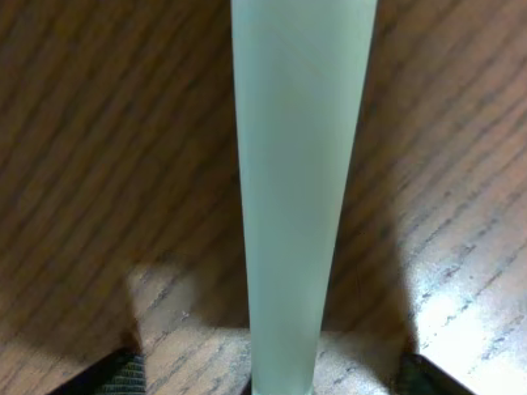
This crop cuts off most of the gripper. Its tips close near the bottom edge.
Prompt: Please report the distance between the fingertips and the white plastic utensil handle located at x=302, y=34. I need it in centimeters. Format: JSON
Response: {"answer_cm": 7.2}

